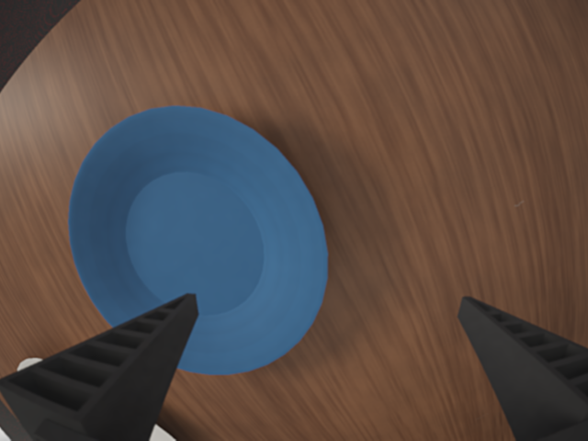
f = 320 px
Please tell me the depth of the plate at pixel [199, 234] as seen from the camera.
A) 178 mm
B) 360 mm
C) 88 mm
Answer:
A) 178 mm
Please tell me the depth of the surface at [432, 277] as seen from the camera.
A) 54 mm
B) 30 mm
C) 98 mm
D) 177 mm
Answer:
D) 177 mm
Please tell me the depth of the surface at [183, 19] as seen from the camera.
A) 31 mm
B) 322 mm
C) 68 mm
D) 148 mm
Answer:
D) 148 mm
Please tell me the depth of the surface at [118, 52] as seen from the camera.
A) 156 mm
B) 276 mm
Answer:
A) 156 mm
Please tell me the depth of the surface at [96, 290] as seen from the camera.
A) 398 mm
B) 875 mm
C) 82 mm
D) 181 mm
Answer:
D) 181 mm
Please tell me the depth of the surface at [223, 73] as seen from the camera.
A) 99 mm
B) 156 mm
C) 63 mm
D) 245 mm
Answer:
B) 156 mm
